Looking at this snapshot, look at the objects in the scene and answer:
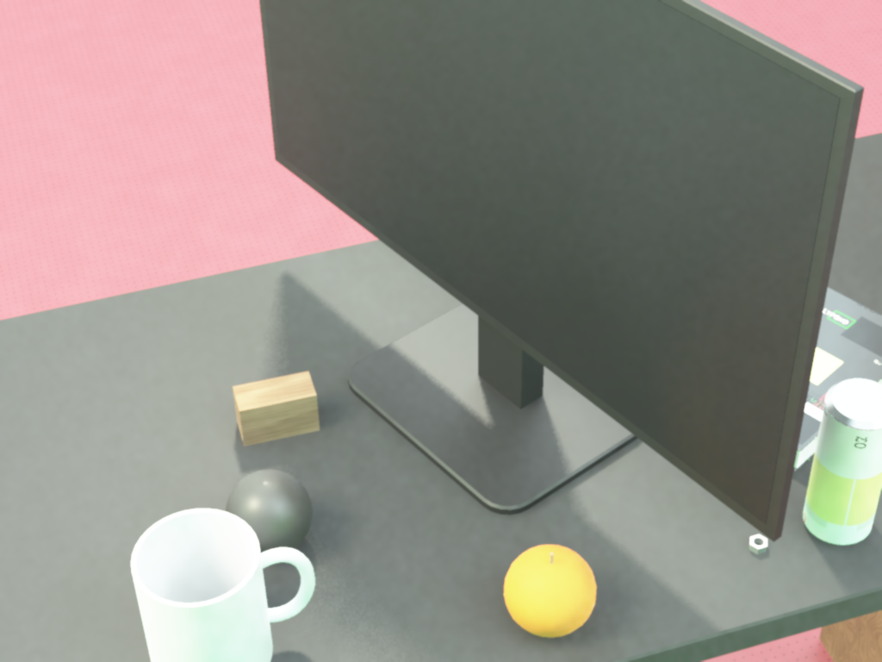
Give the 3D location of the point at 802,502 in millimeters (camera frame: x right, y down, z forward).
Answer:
(287, 137, 1299)

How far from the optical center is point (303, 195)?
121.00 inches

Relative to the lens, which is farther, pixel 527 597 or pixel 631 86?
pixel 527 597

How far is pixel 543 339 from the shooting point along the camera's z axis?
4.171 ft

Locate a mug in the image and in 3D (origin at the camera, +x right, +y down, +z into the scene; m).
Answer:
[205, 572], at (-0.173, 0.177, 1.201)

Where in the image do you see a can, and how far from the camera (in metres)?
[847, 464], 1.203 metres

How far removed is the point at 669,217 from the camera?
1080 millimetres

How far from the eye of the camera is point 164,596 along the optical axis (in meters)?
1.191

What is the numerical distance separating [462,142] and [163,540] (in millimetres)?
369

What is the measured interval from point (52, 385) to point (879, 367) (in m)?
0.707

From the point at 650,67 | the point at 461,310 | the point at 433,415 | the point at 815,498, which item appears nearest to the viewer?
the point at 650,67

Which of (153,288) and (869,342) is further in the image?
(153,288)

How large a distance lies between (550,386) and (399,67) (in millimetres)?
307

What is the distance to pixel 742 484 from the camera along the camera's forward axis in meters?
1.148

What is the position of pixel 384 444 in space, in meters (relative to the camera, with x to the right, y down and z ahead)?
(-0.047, 0.094, 1.354)

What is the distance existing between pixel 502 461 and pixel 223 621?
0.304m

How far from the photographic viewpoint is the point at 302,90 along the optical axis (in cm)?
140.2

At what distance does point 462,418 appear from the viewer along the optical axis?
1362mm

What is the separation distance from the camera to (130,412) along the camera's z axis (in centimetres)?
138.7
